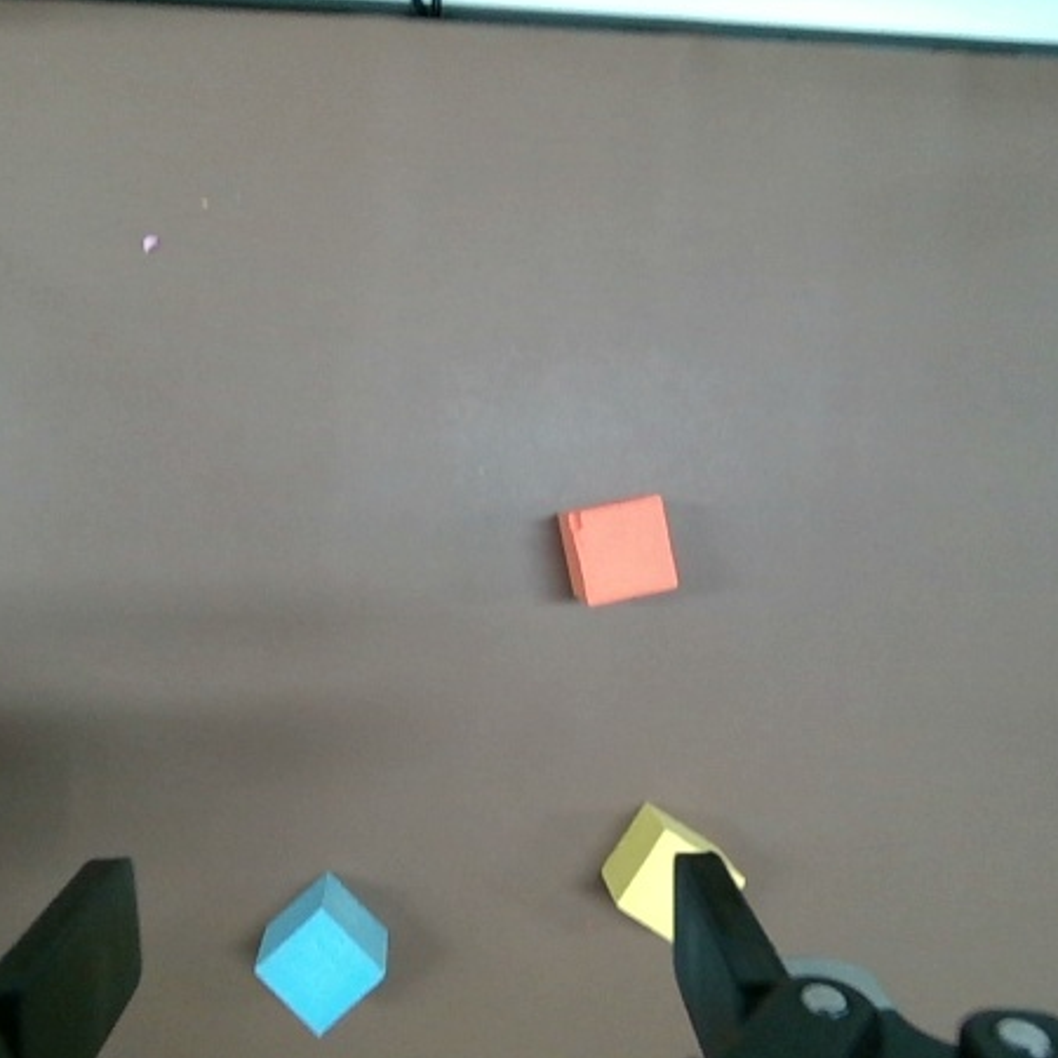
the small matte light-blue cube @ (325, 953) aperture needed (cm) = 7.6
measured distance the yellow block @ (638, 871) to the small matte light-blue cube @ (325, 953) (cm) = 20.6
